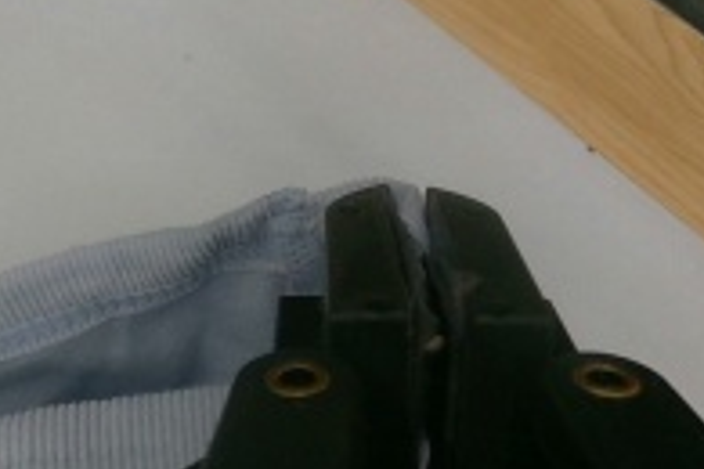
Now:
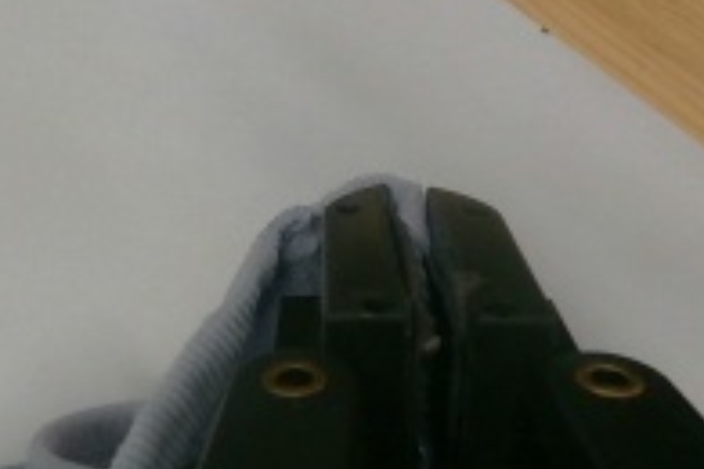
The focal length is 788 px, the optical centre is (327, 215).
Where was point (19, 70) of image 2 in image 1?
[98, 176]
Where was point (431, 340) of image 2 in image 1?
on the gripper
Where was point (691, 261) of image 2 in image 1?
out of view
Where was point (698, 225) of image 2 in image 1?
out of view
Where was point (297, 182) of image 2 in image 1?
hidden
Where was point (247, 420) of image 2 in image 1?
on the gripper
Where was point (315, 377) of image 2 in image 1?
on the gripper
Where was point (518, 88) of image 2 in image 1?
[568, 205]
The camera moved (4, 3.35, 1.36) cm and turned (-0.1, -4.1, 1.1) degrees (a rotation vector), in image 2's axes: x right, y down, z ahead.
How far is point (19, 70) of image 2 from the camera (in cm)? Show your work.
Same point in image 1: (98, 176)
Lens distortion: small
With the camera's turn undone = (98, 176) rotated by (0.1, 4.1, -1.1) degrees = (157, 179)
Shift in x = 157 - 19 = 138 px
Pixels from centre = 157 - 327 = -170 px
Depth = (focal length * move right - pixels from centre * move ahead) / shift = (788 * 4 - (-170) * 1.36) / 138 = (3152 - (-231.2)) / 138 = 3383.2 / 138 = 24.5 cm
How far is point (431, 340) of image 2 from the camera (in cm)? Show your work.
Same point in image 1: it moves with the camera, so can't triangulate
Depth by eye ~ 8.6 cm
